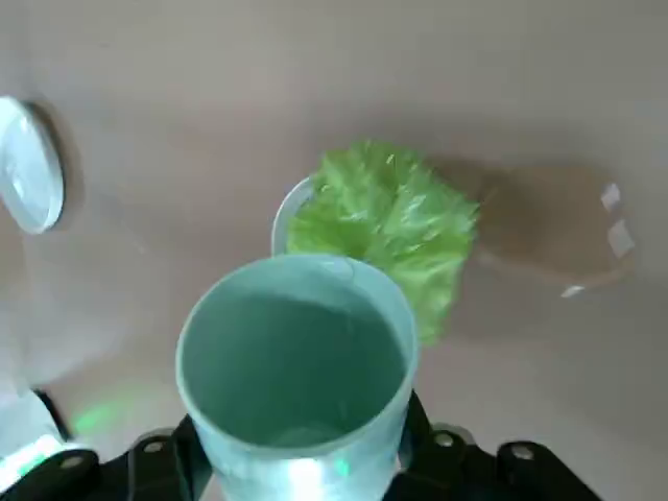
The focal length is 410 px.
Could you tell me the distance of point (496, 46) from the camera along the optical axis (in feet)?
0.770

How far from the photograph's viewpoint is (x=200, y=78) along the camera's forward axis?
1.198 ft

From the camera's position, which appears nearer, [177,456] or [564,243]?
[177,456]

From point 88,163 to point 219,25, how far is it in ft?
0.901

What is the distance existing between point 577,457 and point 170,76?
457 mm

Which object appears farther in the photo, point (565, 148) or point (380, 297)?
point (565, 148)

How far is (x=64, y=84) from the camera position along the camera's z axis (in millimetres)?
485

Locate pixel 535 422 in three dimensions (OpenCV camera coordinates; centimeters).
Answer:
(13.7, 11.6, 27.5)

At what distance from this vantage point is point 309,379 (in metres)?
0.158

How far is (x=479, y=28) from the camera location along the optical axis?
23.7cm

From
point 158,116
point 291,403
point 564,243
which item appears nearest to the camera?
point 291,403

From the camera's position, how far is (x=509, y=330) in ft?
0.884

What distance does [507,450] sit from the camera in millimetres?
98

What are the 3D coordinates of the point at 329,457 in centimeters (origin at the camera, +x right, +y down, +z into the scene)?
(-0.1, 4.7, 9.1)

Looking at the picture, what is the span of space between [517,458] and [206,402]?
8.7 cm

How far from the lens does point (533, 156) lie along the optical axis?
238 mm

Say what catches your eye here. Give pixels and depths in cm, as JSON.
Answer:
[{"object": "cup", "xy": [296, 364], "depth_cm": 15.4}, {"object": "lettuce", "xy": [388, 223], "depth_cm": 23.2}, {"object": "smaller grey dish", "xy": [287, 217], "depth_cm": 28.4}]

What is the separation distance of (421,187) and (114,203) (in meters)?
0.417
